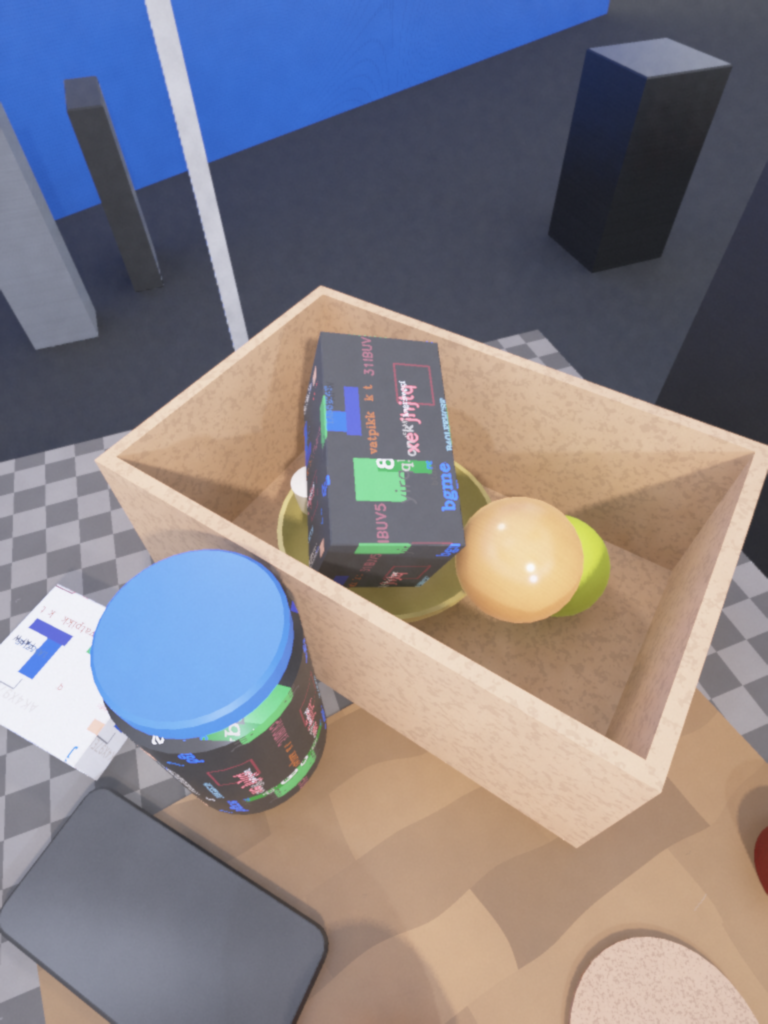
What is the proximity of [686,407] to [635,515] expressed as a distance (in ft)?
1.375

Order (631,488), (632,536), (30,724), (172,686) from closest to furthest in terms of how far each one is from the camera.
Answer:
(172,686), (30,724), (631,488), (632,536)

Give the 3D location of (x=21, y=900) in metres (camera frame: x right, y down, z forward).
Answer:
(-0.176, 0.188, 0.281)

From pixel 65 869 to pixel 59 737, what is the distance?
63 mm

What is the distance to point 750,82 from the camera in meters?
2.913

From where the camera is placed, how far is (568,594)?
0.288m

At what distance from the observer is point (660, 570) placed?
39.8 centimetres

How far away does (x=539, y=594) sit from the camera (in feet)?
0.918

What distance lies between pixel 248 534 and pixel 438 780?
0.172m

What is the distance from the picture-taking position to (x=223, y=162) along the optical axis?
2391 millimetres

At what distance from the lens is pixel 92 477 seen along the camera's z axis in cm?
46.3

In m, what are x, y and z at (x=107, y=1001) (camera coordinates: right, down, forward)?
(-0.123, 0.217, 0.257)

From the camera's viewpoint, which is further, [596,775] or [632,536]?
[632,536]

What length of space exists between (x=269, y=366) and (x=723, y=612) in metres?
0.342

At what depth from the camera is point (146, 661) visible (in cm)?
22.0

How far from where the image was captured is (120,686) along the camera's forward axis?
8.44 inches

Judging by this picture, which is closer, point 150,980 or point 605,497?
point 150,980
